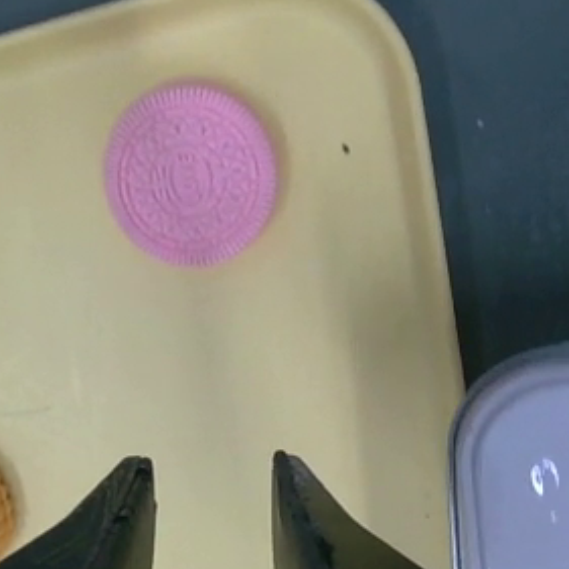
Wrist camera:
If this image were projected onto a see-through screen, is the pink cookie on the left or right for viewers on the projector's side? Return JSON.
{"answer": "left"}
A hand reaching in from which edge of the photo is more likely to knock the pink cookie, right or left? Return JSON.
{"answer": "left"}
